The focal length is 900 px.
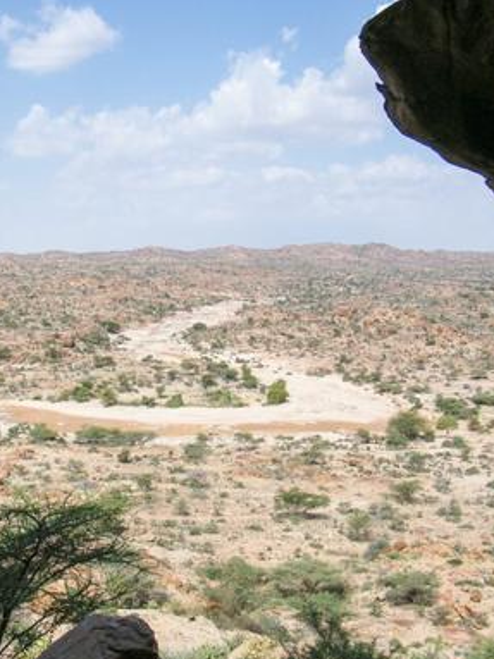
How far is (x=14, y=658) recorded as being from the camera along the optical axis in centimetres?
1478

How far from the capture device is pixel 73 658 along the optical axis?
901 centimetres

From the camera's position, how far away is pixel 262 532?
90.0ft

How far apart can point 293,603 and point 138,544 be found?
18.7 feet

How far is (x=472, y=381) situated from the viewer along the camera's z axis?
5727 cm

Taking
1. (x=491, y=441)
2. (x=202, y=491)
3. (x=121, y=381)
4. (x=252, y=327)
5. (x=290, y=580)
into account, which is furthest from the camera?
(x=252, y=327)

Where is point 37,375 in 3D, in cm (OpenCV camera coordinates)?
(-1288, 286, 5434)

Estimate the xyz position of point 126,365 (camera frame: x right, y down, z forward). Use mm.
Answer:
(-7917, 2383, 58512)

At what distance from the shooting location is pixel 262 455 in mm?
36825

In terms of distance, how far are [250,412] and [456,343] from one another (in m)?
27.2

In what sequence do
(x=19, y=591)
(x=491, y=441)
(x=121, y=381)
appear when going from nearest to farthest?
(x=19, y=591)
(x=491, y=441)
(x=121, y=381)

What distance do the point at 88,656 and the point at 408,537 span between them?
19.5m

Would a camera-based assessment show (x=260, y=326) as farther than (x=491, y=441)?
Yes

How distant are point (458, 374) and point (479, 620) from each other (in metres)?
39.4

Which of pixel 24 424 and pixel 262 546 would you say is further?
pixel 24 424

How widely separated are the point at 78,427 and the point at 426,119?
103 ft

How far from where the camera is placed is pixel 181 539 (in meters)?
26.2

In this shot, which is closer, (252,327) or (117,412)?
(117,412)

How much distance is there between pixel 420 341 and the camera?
2716 inches

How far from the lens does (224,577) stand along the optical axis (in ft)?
75.6

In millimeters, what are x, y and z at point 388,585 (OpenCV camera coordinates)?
(3517, 6423, 22714)

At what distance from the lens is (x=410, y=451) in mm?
38483

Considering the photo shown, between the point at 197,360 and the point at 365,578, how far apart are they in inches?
1505
